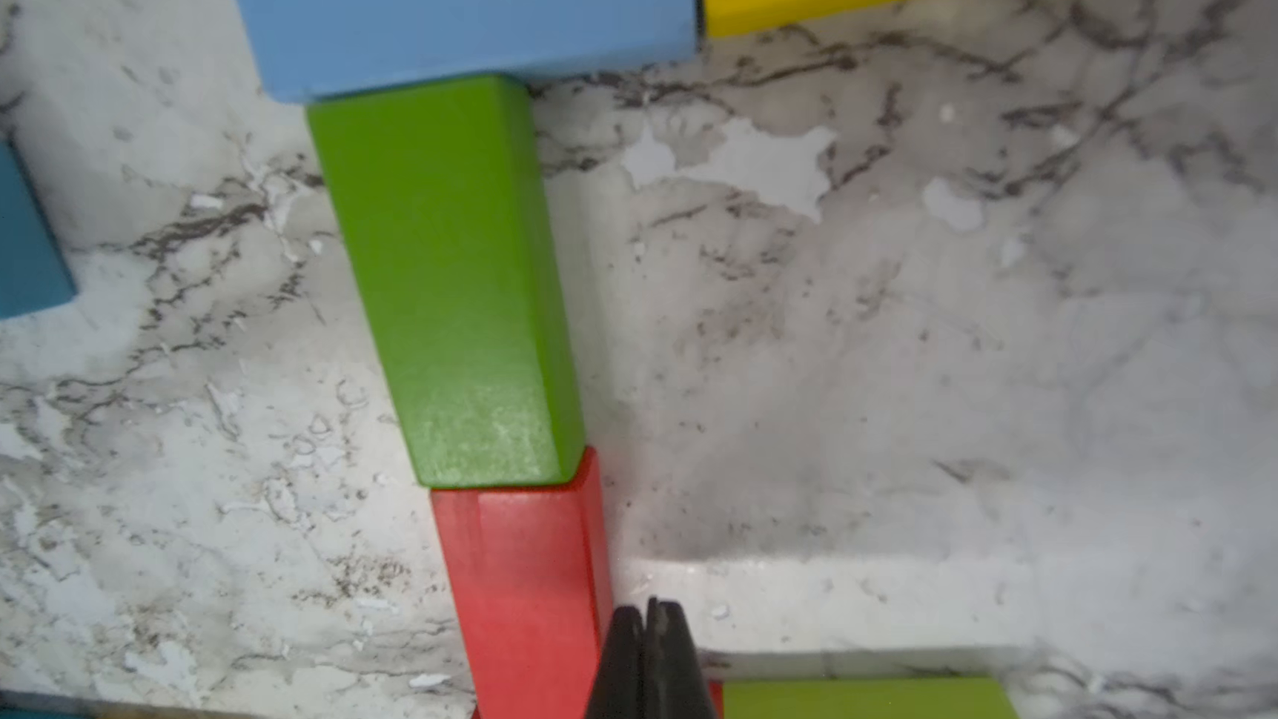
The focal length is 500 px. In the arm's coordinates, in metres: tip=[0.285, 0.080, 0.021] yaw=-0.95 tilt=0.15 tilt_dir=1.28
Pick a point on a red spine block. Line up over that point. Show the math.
Red spine block: pixel (527, 590)
Where the gripper would land: (643, 571)
Gap right in the picture ≈ -0.021 m
Gap up in the picture ≈ 0.008 m (as if seen from straight overhead; perspective puts the point's pixel below the landing spot)
Picture right, in the arm's axes = (cos(yaw), sin(yaw)) = (cos(-0.95), sin(-0.95)) = (0.582, -0.813)
Picture up, in the arm's axes = (-sin(yaw), cos(yaw)) = (0.813, 0.582)
Move = gap right × picture right + gap up × picture up = -0.021 × (0.582, -0.813) + 0.008 × (0.813, 0.582) = (-0.006, 0.022) m
Goal = tip + move = (0.285, 0.080) + (-0.006, 0.022) = (0.279, 0.102) m
Distance to move = √((-0.006)² + 0.022²) = 0.023 m
Lined up before moving (within 0.02 m)? 0.023 ≥ 0.02, so no
